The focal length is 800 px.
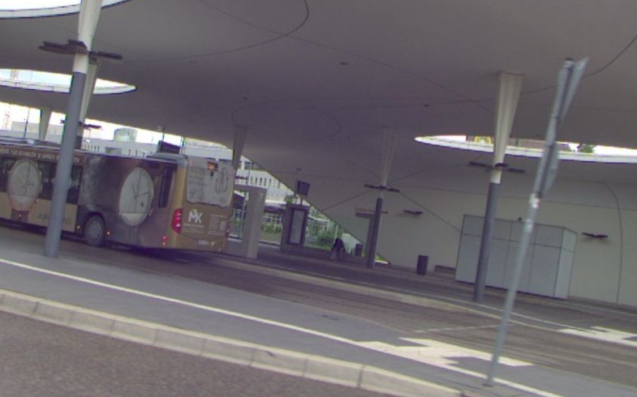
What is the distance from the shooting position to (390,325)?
50.3ft

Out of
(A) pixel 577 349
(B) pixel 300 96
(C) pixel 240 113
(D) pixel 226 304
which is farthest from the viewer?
(C) pixel 240 113

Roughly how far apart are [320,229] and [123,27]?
1801cm

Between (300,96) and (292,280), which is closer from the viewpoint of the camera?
(292,280)

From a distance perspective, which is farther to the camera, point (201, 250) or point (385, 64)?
point (385, 64)

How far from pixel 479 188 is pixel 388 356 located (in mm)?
40556

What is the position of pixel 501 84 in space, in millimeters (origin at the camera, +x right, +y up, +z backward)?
(5442, 3297, -24723)

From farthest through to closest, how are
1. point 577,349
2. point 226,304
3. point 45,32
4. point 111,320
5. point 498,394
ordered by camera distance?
point 45,32
point 577,349
point 226,304
point 111,320
point 498,394

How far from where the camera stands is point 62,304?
9.65m

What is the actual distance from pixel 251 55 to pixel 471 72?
288 inches

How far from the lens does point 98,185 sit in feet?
80.4

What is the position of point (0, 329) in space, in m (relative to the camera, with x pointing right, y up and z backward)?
(-3.41, -1.35, -8.31)

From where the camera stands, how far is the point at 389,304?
2049 cm

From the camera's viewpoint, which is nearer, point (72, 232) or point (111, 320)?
point (111, 320)

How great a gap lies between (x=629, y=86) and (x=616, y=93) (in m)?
1.16

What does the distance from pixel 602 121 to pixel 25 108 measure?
1490 inches

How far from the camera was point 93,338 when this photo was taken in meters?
8.57

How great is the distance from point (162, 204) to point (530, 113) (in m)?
14.1

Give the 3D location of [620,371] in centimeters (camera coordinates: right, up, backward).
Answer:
(493, -275, -1350)

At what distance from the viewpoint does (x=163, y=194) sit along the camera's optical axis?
75.7 feet

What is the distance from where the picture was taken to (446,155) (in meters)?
45.7

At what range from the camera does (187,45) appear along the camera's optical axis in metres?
27.3

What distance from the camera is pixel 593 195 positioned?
45733 mm
